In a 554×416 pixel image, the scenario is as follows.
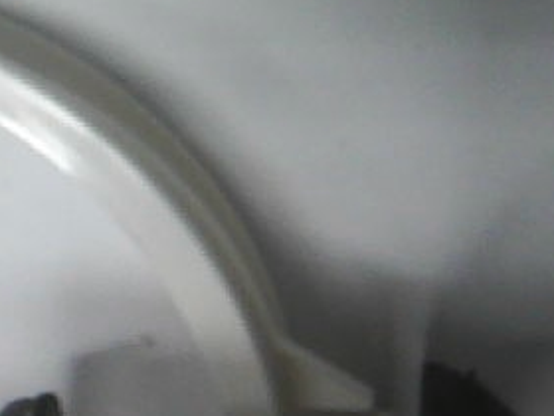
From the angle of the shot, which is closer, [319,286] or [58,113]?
[58,113]

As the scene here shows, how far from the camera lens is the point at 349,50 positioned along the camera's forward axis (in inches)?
4.69

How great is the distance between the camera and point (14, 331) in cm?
13.2

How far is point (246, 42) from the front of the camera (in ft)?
0.393

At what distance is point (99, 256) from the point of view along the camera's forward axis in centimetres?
12.9

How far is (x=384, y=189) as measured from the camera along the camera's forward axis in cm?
12.3

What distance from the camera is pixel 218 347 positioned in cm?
11.2

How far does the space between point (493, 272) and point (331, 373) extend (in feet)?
0.081

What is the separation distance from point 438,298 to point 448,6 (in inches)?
1.44

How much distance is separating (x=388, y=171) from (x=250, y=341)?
0.028 meters

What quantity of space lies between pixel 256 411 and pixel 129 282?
1.06 inches

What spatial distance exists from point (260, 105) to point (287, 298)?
0.025m

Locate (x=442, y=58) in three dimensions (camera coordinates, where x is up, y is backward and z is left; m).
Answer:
(0.018, -0.118, -0.020)

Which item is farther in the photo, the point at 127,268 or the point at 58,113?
the point at 127,268

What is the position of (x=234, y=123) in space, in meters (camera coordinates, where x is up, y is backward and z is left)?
(0.011, -0.123, 0.005)

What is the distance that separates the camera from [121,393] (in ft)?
0.435

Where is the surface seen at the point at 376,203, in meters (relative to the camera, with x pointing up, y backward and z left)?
(0.001, -0.123, -0.013)

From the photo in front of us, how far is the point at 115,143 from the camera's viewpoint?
0.347 feet

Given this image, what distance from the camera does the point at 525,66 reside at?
118 mm
